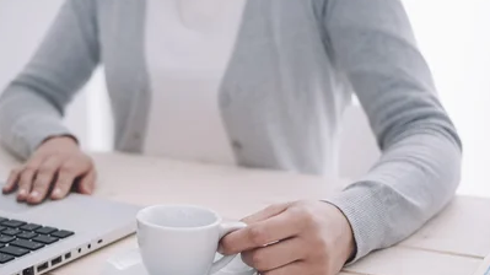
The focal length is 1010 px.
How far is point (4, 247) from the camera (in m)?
1.014
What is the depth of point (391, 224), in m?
1.078
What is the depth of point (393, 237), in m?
1.089
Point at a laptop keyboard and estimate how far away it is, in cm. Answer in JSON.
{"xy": [1, 236], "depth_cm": 104.4}
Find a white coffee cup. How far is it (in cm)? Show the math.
Pixel: (182, 243)
Opposite edges: (138, 244), (245, 226)
Span in pixels = √((245 − 138)² + (244 − 226)²) = 109 px
Physical span ≈ 10.0 cm
Distance = focal length × physical span / span in pixels = 1010 × 10.0 / 109 = 92.7 cm
